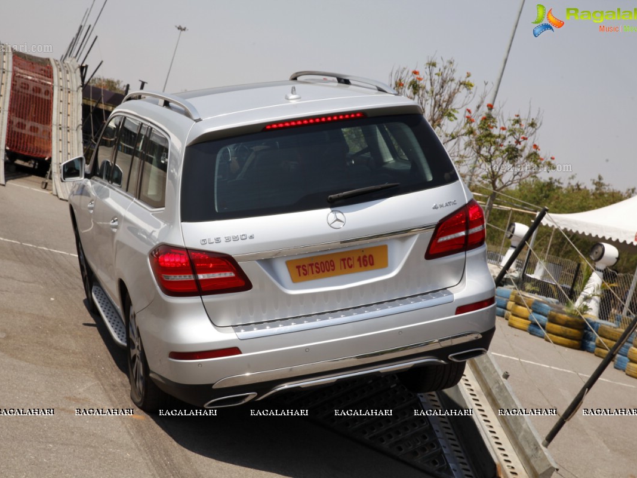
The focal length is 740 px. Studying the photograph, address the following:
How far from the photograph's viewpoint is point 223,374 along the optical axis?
12.7 ft

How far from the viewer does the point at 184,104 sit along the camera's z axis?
4.43 metres

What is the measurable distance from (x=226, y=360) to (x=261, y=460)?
2.77ft

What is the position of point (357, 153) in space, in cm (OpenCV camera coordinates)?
(22, -47, 413)

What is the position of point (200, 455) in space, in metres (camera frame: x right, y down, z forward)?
(-0.68, 1.25, 4.29)

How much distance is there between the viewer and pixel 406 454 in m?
4.50

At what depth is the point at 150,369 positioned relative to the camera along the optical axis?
4.28 meters

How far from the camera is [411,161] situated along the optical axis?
4.27 meters

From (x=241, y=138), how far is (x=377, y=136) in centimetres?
78

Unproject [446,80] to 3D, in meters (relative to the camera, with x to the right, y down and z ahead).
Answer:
(4.08, -5.07, 23.73)

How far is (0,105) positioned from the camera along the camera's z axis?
70.6 feet

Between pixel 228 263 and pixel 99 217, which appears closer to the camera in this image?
pixel 228 263

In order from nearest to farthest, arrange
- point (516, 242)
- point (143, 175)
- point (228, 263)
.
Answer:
point (228, 263) < point (143, 175) < point (516, 242)

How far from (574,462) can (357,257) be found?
3597mm

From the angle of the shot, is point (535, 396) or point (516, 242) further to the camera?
point (516, 242)

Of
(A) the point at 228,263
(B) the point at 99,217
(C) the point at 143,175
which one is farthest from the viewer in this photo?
(B) the point at 99,217

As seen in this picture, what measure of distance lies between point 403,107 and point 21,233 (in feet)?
27.2

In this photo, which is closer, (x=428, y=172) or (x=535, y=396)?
(x=428, y=172)

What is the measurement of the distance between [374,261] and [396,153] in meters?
0.66

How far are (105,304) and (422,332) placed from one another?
2797 millimetres

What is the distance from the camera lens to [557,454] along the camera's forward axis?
6455 mm

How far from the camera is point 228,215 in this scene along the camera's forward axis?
3.89m

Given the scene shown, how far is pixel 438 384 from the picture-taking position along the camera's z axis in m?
4.81
